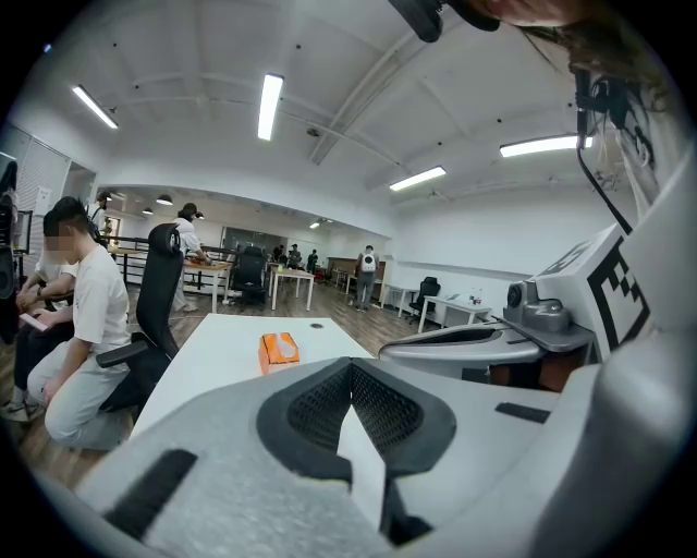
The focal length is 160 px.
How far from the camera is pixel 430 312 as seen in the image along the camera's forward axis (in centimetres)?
363.3

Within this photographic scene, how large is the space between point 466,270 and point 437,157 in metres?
2.378

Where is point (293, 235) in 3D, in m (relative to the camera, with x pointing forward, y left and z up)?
(5.567, 1.965, 1.492)

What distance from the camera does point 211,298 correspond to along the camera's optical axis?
273.1 centimetres

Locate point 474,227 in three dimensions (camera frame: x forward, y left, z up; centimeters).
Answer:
(296.1, -269.4, 109.4)

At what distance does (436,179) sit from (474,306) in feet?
9.061

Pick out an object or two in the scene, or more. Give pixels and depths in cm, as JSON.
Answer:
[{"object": "tissue box", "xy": [279, 350], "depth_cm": 33.3}]

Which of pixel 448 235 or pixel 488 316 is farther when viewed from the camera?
pixel 448 235

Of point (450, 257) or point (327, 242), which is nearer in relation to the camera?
point (450, 257)

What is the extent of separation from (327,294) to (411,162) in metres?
4.098

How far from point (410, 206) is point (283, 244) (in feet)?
14.432

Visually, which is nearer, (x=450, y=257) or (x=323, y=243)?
(x=450, y=257)

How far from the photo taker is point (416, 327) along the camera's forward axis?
11.154 feet

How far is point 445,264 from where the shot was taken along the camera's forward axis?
3503 mm

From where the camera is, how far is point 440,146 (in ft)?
7.169

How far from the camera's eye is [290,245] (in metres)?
5.670

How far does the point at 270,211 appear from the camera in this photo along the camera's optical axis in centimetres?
508.5

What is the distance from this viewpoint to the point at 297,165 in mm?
3240
